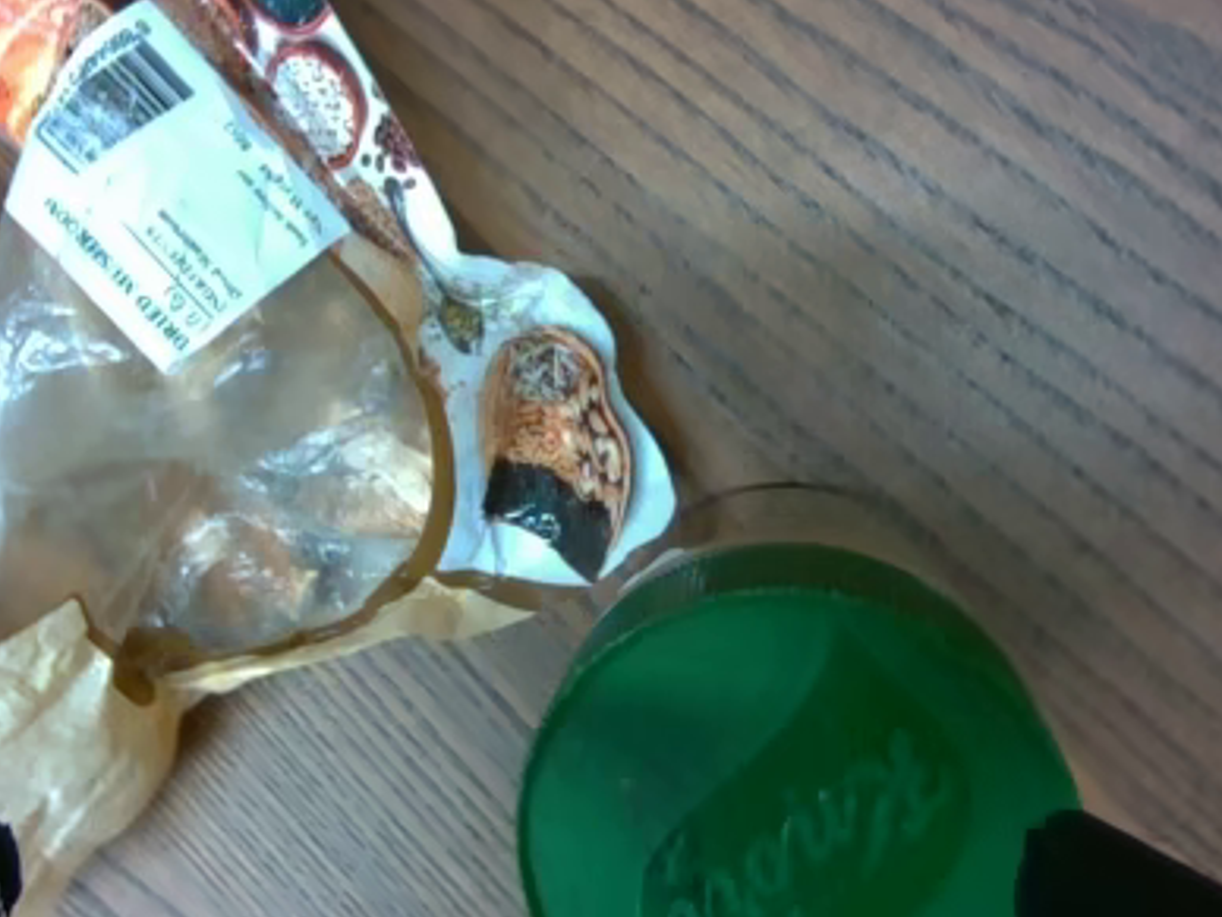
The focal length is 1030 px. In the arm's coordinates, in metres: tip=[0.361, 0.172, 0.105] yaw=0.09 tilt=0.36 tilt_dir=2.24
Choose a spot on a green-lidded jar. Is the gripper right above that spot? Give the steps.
Green-lidded jar: pixel (798, 770)
Where the gripper would land: (581, 746)
Gap right in the picture ≈ 0.025 m
Gap up in the picture ≈ 0.000 m
Picture right, in the arm's axes = (cos(yaw), sin(yaw)) = (cos(0.09), sin(0.09)) = (0.996, 0.090)
Picture up, in the arm's axes = (-sin(yaw), cos(yaw)) = (-0.090, 0.996)
Move = gap right × picture right + gap up × picture up = 0.025 × (0.996, 0.090) + 0.000 × (-0.090, 0.996) = (0.025, 0.002) m
Target = tip + move = (0.361, 0.172) + (0.025, 0.002) = (0.386, 0.174) m
Length of the move = √(0.025² + 0.002²) = 0.025 m
Lined up (within 0.02 m)? 0.025 ≥ 0.02, so no
